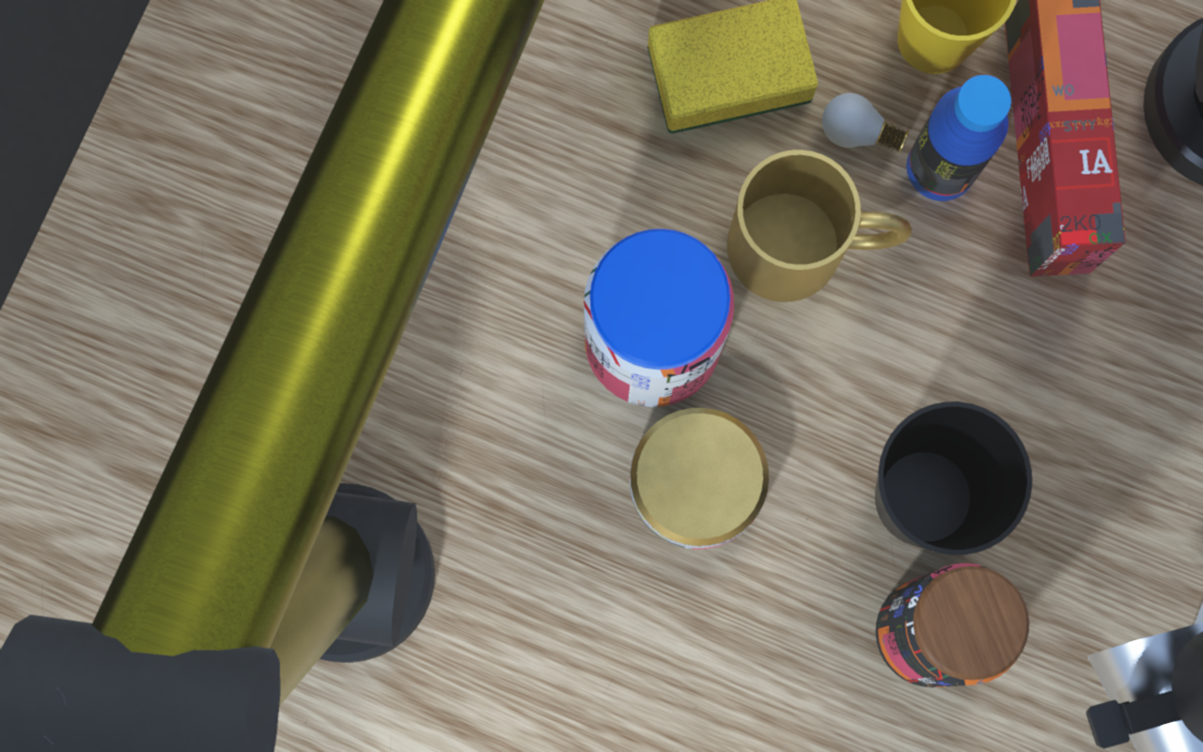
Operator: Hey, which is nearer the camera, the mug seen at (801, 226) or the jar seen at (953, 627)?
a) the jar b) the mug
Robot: a) the jar
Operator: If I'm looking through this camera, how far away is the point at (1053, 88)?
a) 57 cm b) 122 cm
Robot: b) 122 cm
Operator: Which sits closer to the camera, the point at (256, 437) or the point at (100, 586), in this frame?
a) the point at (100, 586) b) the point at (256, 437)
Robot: b) the point at (256, 437)
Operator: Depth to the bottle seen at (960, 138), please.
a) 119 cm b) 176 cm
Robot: a) 119 cm
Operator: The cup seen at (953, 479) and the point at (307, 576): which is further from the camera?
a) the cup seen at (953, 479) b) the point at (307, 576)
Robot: a) the cup seen at (953, 479)
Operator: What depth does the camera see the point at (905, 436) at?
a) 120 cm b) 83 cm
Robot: a) 120 cm
